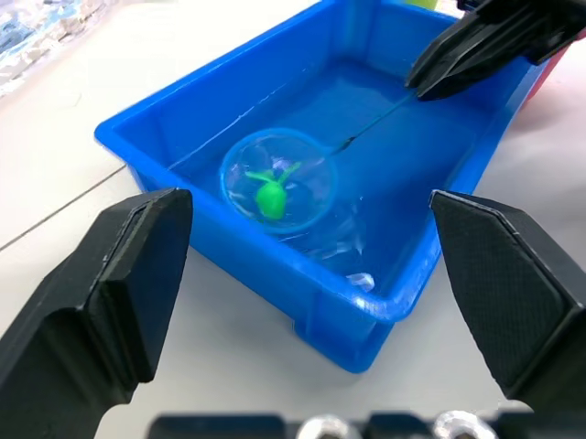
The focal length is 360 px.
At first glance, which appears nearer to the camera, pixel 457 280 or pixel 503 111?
pixel 457 280

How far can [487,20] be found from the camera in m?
0.193

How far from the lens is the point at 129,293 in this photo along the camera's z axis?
59 millimetres

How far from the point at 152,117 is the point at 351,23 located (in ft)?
0.736

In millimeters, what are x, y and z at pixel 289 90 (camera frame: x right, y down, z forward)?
(-2, -115, 318)

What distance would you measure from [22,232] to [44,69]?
0.797 ft

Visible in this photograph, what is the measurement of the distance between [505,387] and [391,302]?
0.077m

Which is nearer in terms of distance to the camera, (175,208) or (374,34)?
(175,208)

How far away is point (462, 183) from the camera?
0.612 ft

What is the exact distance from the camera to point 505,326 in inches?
2.67

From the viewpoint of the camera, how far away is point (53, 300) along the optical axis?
0.178ft

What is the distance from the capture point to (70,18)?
419 mm

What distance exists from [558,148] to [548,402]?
33.4 cm

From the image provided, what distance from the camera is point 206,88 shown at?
0.244 metres

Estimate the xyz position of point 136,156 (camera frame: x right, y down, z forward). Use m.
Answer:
(-0.083, -0.034, 0.192)

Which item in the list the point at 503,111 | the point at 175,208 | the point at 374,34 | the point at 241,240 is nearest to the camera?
the point at 175,208

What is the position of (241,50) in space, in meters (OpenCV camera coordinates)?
(-0.036, -0.119, 0.252)

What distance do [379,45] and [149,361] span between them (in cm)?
35.9

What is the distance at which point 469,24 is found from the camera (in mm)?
197

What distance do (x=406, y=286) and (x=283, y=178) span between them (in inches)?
4.93

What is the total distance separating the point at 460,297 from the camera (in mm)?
85

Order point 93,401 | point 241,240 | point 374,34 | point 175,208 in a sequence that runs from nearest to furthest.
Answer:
point 93,401 < point 175,208 < point 241,240 < point 374,34

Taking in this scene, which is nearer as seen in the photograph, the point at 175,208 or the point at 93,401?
the point at 93,401
